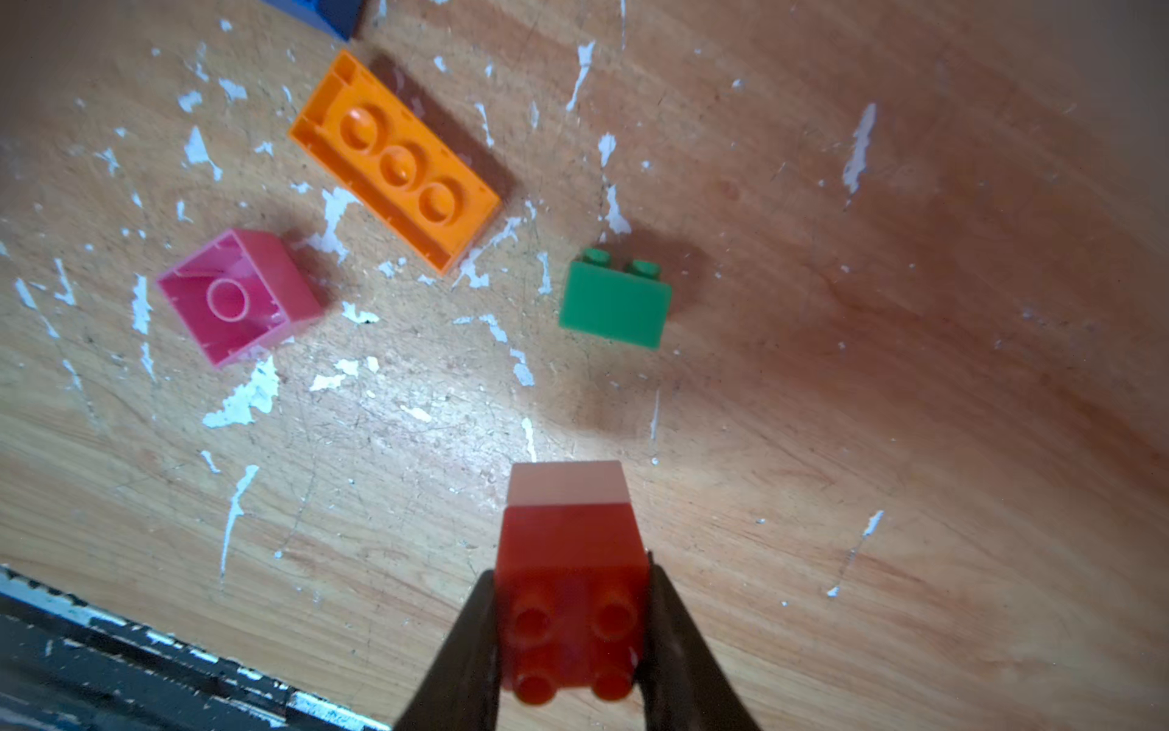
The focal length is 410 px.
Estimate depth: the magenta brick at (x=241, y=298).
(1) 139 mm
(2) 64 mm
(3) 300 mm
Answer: (1) 139 mm
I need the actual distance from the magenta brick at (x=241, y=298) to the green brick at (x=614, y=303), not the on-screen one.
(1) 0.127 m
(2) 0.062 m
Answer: (1) 0.127 m
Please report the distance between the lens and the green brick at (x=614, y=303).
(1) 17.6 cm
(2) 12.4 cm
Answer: (2) 12.4 cm
